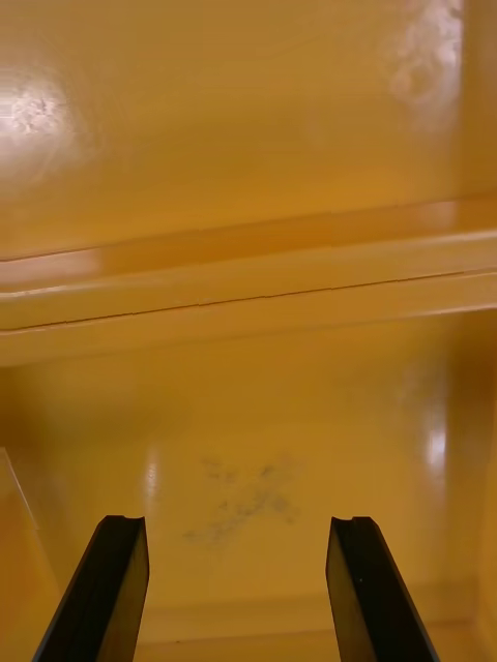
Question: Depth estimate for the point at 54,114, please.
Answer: approximately 18.6 centimetres

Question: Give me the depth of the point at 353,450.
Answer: approximately 24.9 centimetres

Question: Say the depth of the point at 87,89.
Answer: approximately 18.2 centimetres

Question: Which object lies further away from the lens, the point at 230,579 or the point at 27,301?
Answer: the point at 230,579

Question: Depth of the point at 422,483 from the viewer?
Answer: approximately 25.8 centimetres

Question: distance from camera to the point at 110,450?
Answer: approximately 25.1 centimetres

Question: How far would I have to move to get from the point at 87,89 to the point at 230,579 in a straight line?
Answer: approximately 31.1 centimetres

